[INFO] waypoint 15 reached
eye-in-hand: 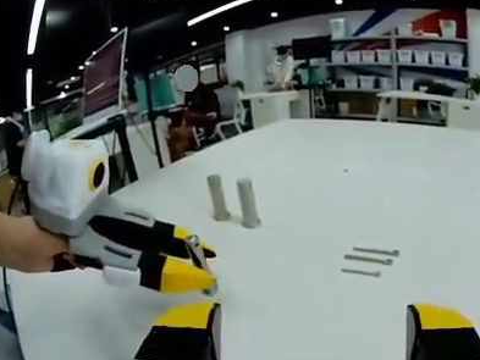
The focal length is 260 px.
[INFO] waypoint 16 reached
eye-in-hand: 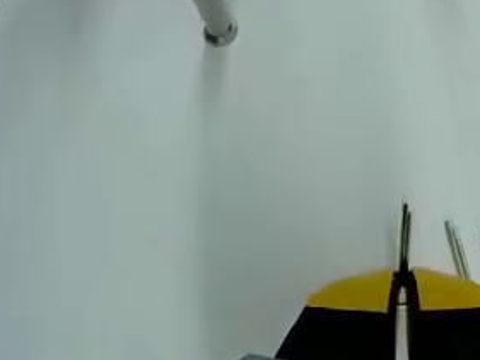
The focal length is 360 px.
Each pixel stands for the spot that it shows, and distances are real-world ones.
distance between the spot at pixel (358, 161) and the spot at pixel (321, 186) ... 0.02 meters.
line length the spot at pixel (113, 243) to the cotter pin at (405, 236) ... 0.14 meters.
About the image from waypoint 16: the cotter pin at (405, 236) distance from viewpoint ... 0.14 meters.
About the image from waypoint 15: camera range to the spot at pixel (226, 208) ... 0.38 meters.
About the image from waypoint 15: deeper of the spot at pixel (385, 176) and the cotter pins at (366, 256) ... The spot at pixel (385, 176).
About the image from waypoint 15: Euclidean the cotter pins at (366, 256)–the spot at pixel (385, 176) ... 0.24 meters.
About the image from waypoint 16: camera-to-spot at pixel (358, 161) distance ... 0.15 meters.
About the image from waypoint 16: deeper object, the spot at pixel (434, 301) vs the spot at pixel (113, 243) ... The spot at pixel (113, 243).
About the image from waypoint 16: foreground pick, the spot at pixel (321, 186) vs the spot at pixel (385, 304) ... The spot at pixel (385, 304).
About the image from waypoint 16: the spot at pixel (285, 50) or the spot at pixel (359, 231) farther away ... The spot at pixel (285, 50).
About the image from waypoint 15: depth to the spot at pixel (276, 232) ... 0.32 meters.
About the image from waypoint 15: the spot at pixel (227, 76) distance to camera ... 6.06 meters.
